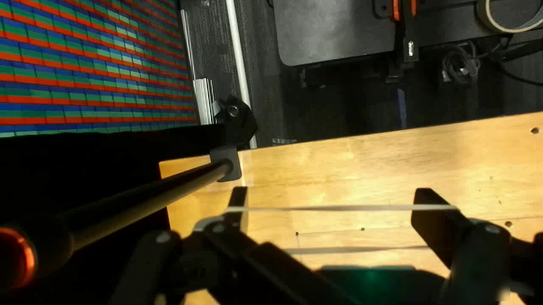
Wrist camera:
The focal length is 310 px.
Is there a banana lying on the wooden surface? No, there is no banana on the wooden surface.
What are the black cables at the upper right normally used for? Cables are normally used to carry power or data between devices.
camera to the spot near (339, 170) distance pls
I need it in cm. The camera is 46.0 cm from the spot near (339, 170).
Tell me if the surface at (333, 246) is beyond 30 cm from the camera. yes
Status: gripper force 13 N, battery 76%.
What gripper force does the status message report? The reported gripper force is 13 N.
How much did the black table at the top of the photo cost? The photo can't tell us what the black table cost.
